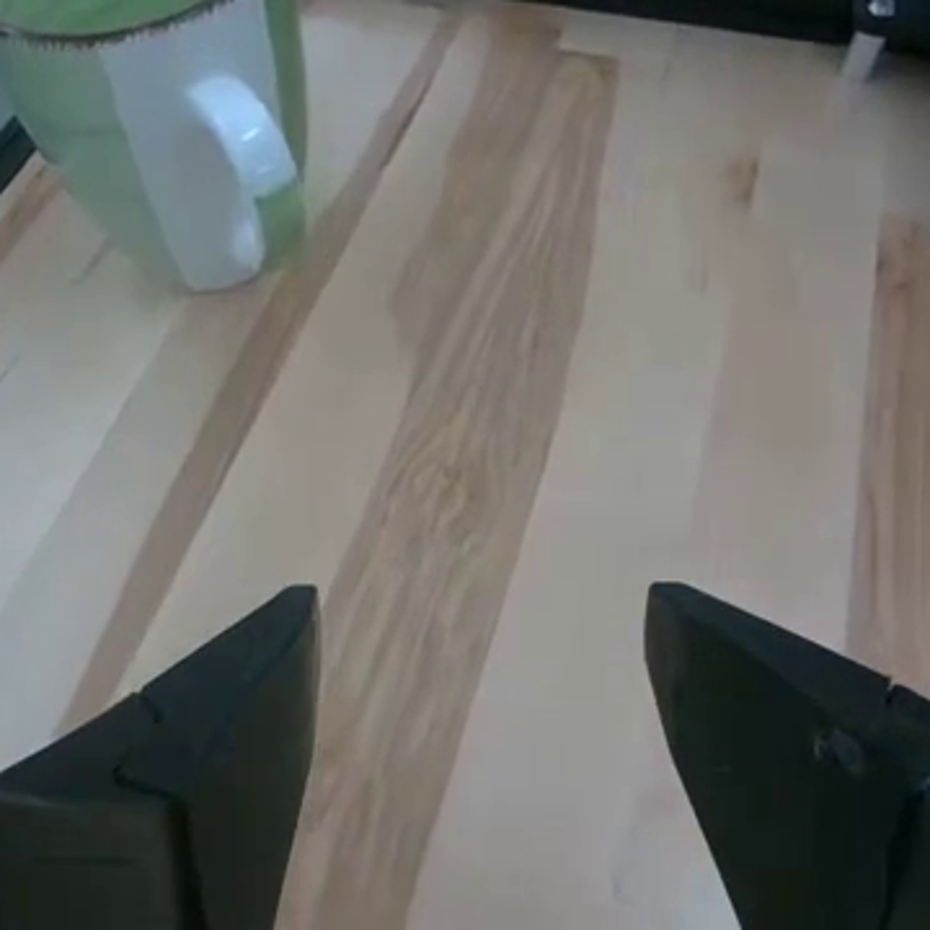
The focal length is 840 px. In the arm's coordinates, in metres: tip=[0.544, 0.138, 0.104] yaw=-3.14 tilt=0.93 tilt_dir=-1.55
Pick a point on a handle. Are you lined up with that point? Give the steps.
Handle: at (231, 112)
Spot straight below the gripper: (458, 794)
Error right in the picture ≈ -0.056 m
Error up in the picture ≈ 0.147 m
Picture right, in the arm's axes = (cos(yaw), sin(yaw)) = (cos(-3.14), sin(-3.14)) = (-1.000, -0.002)
Picture up, in the arm's axes = (-sin(yaw), cos(yaw)) = (0.002, -1.000)
Move = error right · picture right + error up · picture up = -0.056 · (-1.000, -0.002) + 0.147 · (0.002, -1.000) = (0.056, -0.147) m
Target = tip + move = (0.544, 0.138) + (0.056, -0.147) = (0.600, -0.009) m
Length of the move = √(0.056² + (-0.147)²) = 0.157 m
Lined up (within 0.02 m)? 0.157 ≥ 0.02, so no
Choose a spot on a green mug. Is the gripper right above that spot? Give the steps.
Green mug: at (151, 81)
Spot straight below the gripper: (458, 794)
Error right in the picture ≈ -0.075 m
Error up in the picture ≈ 0.150 m
Picture right, in the arm's axes = (cos(yaw), sin(yaw)) = (cos(-3.14), sin(-3.14)) = (-1.000, -0.002)
Picture up, in the arm's axes = (-sin(yaw), cos(yaw)) = (0.002, -1.000)
Move = error right · picture right + error up · picture up = -0.075 · (-1.000, -0.002) + 0.150 · (0.002, -1.000) = (0.075, -0.150) m
Target = tip + move = (0.544, 0.138) + (0.075, -0.150) = (0.619, -0.012) m
Length of the move = √(0.075² + (-0.150)²) = 0.168 m
Lined up (within 0.02 m)? 0.168 ≥ 0.02, so no
